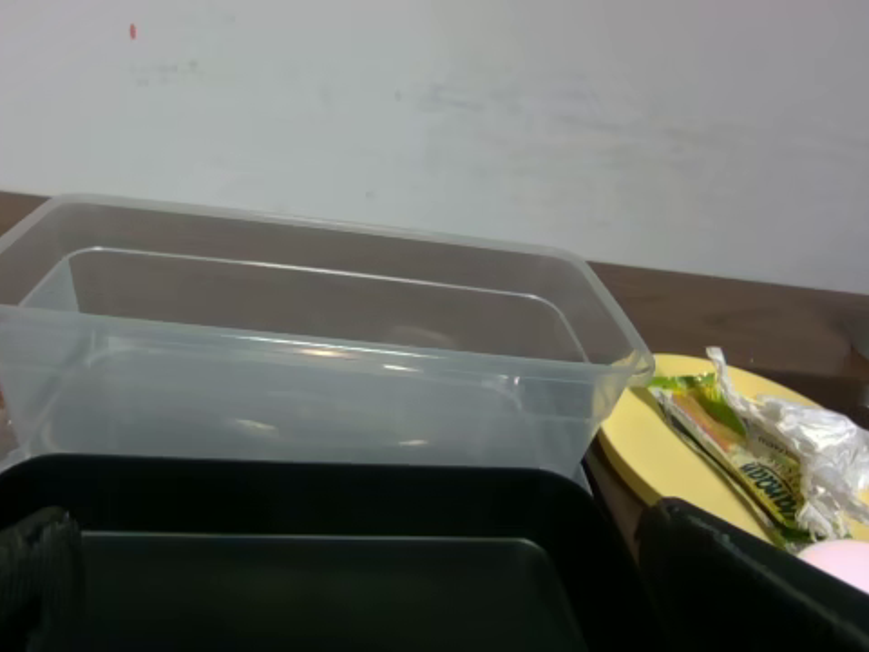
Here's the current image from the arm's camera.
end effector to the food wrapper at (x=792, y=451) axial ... 20.0 centimetres.
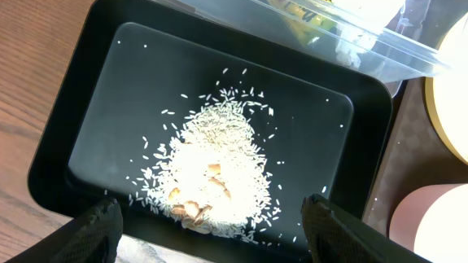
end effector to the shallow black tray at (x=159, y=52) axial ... 18.4 centimetres.
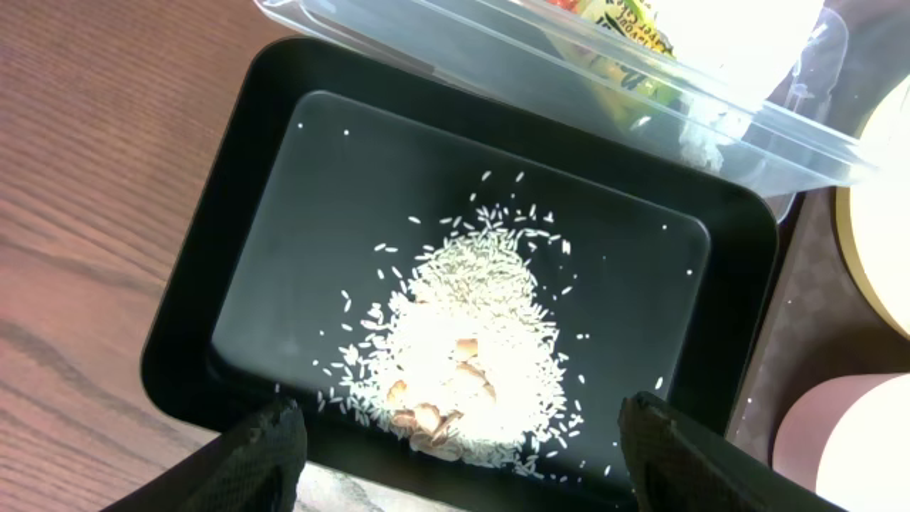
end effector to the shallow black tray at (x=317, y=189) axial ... 17.0 centimetres.
